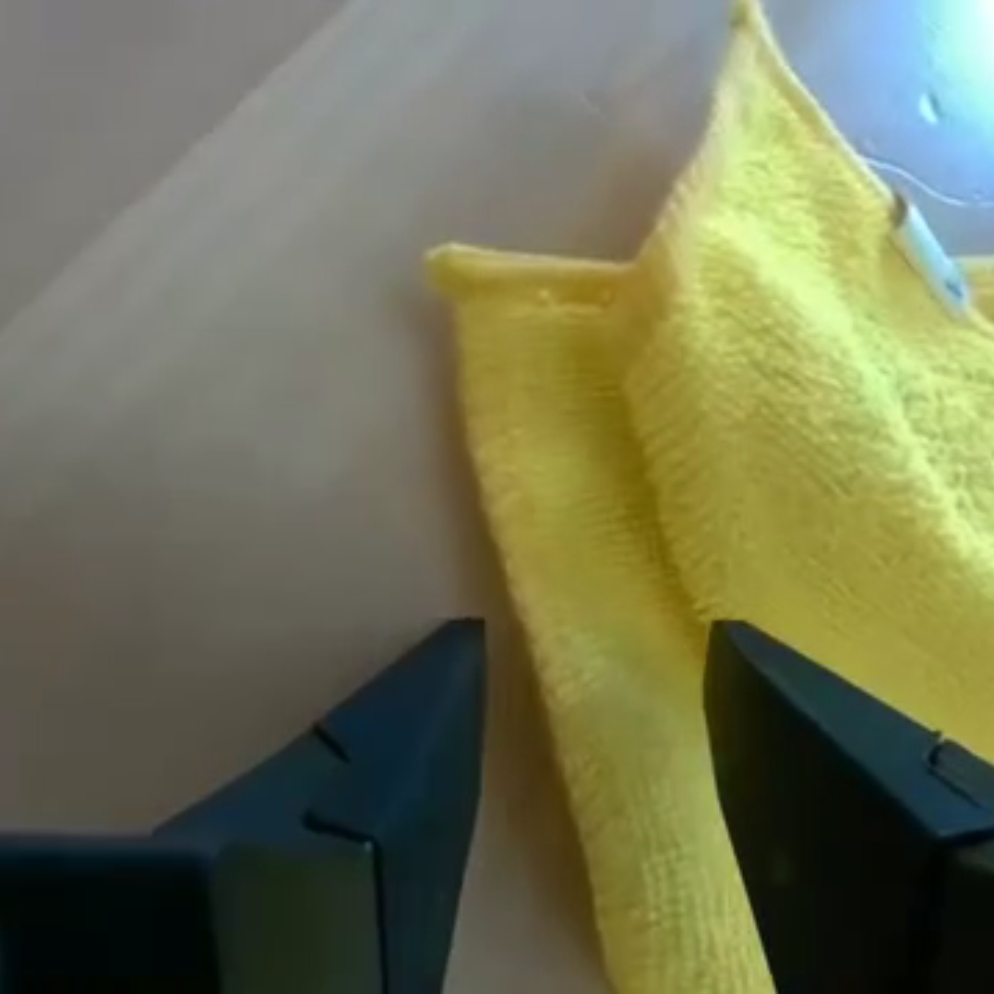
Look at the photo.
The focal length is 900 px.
[request] Could you tell me how far to the left or right the small white tag near (926, 256) is from the fingers, in centimetres? Roughly is fine. Say it as you would aloud.
[reply] six centimetres right
[request] State the up/down offset of the small white tag near (926, 256) from the gripper's pointing line in the end effector's frame. Answer in centimetres. Roughly is fine. Say it as you would aloud.
[reply] four centimetres up
[request] Would the hand remain short of the small white tag near (926, 256) following a 2.1 centimetres forward move along its axis?
[reply] yes
